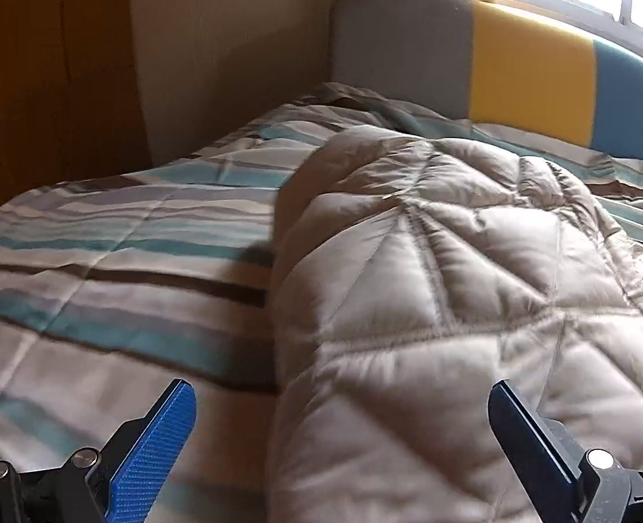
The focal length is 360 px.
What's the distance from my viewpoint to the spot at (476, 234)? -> Around 163 mm.
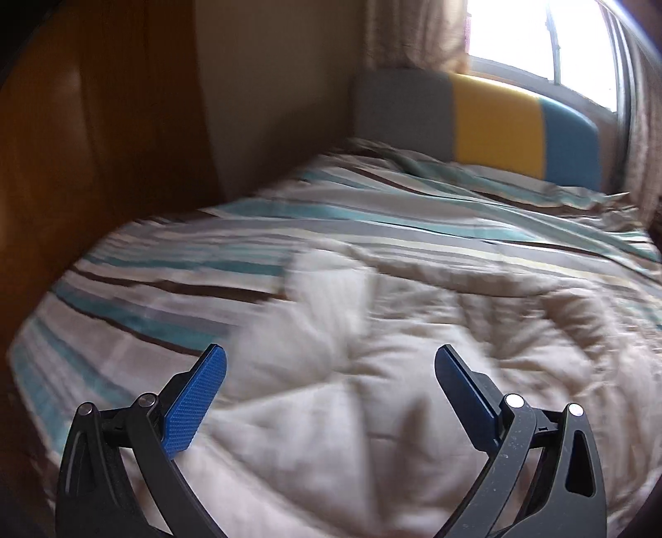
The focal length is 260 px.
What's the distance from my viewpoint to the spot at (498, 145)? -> Around 683 mm.
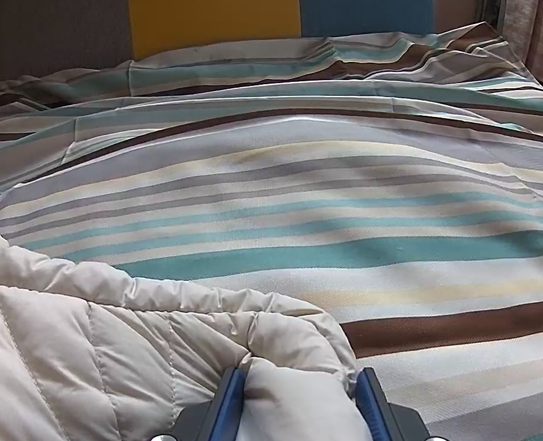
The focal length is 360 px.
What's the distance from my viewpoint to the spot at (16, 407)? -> Around 77 mm.
